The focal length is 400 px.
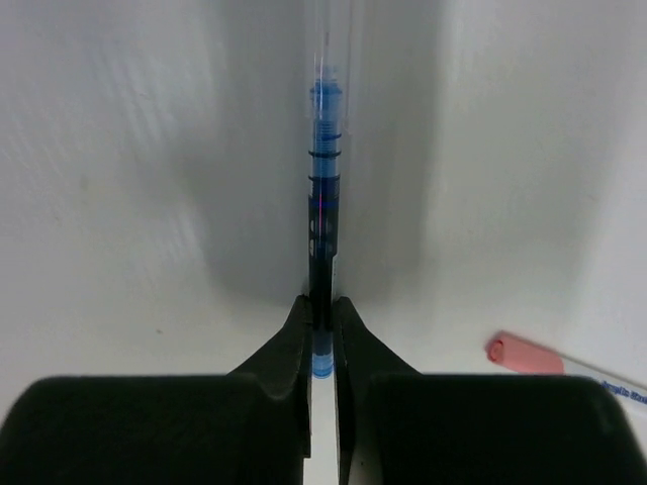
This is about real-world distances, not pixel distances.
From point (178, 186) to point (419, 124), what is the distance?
77 mm

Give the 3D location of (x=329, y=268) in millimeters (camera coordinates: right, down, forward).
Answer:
(-1, 7, 135)

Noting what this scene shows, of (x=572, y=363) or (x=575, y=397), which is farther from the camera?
(x=572, y=363)

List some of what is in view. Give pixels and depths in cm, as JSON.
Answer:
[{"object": "blue pen", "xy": [321, 202], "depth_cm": 12.3}]

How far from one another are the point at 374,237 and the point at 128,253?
0.281 feet

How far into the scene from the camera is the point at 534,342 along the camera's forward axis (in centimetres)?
16.2

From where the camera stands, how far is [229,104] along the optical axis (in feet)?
0.372

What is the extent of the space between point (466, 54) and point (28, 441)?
11.9 cm

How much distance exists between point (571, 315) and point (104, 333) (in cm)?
18.5

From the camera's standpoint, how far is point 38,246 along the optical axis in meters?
0.137

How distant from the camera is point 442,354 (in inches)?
6.48

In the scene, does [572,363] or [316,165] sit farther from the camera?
[572,363]

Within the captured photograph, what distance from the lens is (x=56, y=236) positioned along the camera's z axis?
135mm

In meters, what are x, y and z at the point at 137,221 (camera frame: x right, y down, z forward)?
(-0.064, -0.009, 0.132)

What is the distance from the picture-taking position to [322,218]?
4.96 inches

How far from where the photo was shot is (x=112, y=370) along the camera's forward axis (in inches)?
6.62

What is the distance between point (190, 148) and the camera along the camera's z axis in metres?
0.120

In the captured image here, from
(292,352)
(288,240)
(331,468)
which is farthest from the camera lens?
(331,468)
